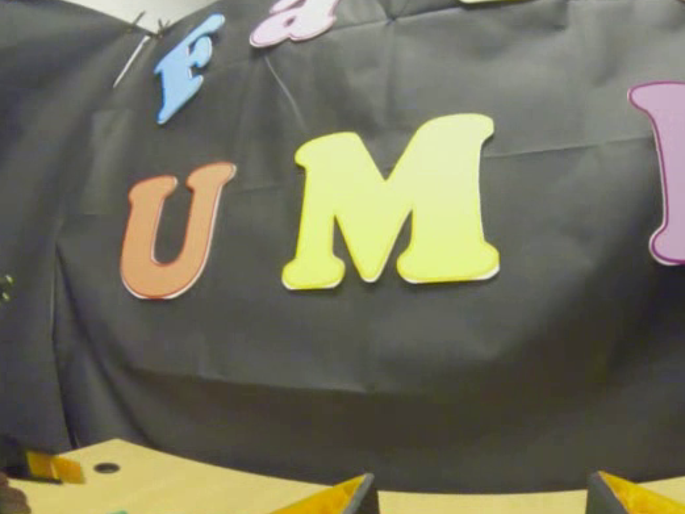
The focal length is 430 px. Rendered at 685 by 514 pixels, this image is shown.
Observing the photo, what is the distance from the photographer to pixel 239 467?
0.667 metres

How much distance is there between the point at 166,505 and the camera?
496 millimetres

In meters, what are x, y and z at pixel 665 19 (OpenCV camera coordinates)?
(0.513, -0.532, 0.477)

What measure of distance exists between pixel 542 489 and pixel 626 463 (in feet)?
0.449

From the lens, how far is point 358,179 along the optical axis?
2.311 ft

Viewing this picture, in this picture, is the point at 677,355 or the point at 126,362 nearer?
the point at 677,355

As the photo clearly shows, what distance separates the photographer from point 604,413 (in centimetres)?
45.6

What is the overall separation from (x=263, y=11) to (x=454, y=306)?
99.2 centimetres

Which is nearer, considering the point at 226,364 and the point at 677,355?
the point at 677,355

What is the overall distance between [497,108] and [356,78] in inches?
11.77

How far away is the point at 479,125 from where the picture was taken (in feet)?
2.066

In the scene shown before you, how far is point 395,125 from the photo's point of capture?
0.708 meters

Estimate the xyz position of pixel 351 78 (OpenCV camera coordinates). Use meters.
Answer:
(-0.009, -0.401, 0.774)

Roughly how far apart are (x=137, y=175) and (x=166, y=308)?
1.334ft

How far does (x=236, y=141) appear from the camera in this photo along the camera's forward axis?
84.6cm

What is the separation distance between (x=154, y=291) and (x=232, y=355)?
0.253 metres

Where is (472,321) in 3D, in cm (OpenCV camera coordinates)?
(17.7, 10.0, 54.8)

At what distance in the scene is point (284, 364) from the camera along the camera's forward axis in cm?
65.4

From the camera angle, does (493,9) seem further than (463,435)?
Yes

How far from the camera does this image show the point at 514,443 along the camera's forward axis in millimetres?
505

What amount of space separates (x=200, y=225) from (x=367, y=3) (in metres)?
0.651

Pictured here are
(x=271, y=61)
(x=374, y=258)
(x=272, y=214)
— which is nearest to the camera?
(x=374, y=258)

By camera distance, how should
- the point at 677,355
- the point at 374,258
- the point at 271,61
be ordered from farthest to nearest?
the point at 271,61 > the point at 374,258 > the point at 677,355
